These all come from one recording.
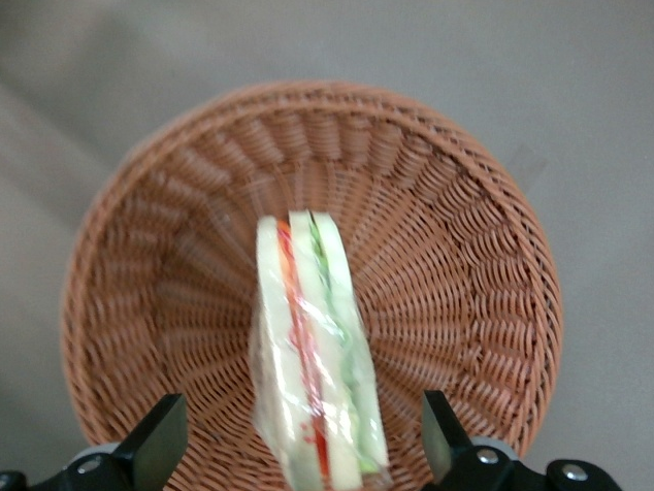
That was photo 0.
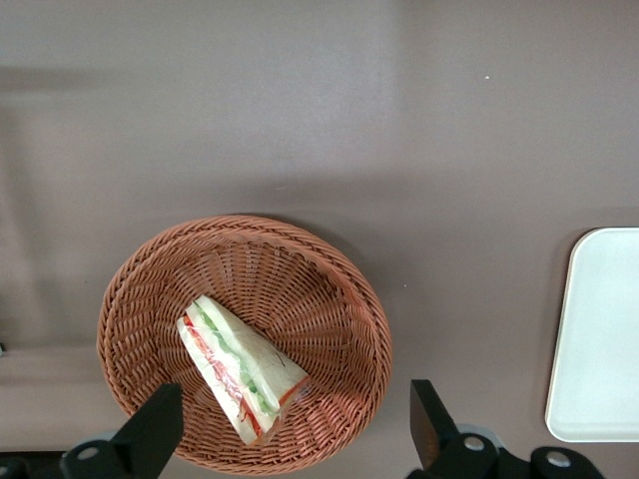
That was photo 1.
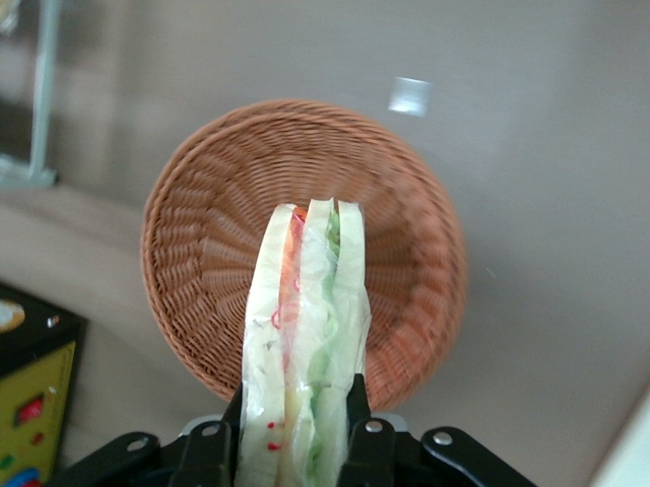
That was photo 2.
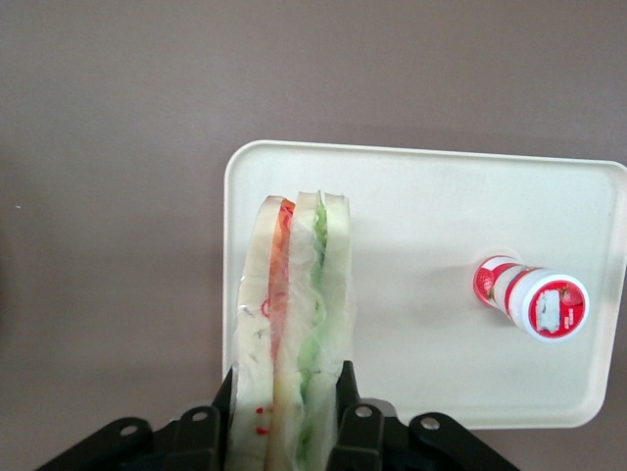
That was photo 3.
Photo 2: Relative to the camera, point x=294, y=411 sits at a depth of twelve centimetres.
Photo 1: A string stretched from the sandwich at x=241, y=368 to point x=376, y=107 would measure twenty-eight centimetres.
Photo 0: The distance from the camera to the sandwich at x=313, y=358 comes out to nineteen centimetres.
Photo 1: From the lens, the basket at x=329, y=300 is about forty-two centimetres away.
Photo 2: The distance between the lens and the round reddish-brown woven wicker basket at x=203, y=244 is forty centimetres.
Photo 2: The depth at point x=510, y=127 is thirty-four centimetres.
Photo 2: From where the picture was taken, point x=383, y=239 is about thirty-seven centimetres away.
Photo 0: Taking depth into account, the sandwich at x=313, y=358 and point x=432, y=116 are fifteen centimetres apart.
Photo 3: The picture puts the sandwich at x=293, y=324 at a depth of thirteen centimetres.
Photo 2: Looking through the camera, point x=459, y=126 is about thirty-five centimetres away.
